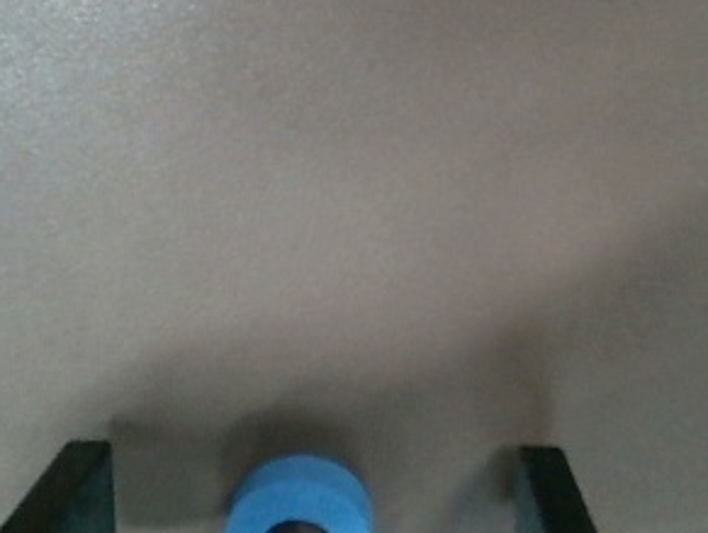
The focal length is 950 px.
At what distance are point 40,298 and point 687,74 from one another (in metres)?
0.109

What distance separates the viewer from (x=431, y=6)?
137 mm

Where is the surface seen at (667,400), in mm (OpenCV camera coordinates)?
(51, 21, 155)

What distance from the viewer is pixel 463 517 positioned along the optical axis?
165 mm

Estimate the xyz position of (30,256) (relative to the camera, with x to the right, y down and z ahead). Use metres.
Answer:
(-0.052, -0.002, 0.155)

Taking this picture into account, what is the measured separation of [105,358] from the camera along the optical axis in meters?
0.160

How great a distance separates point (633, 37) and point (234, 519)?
0.099 metres

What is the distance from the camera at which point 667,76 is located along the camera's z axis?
0.138 meters

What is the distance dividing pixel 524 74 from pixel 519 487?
0.211 ft

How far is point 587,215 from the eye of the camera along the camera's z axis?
0.479ft

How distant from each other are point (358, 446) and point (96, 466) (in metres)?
0.042

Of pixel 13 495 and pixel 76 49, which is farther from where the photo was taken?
pixel 13 495

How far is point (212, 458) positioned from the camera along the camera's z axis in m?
0.164

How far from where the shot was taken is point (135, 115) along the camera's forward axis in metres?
0.146

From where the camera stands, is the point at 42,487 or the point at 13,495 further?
the point at 13,495

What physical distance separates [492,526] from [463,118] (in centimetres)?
7.0

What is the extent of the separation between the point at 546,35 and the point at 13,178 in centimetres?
8.7

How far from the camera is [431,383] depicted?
0.157m

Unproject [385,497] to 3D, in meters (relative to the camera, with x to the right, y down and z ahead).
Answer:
(0.005, 0.038, 0.164)

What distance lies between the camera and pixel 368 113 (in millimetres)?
143

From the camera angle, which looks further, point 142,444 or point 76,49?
point 142,444
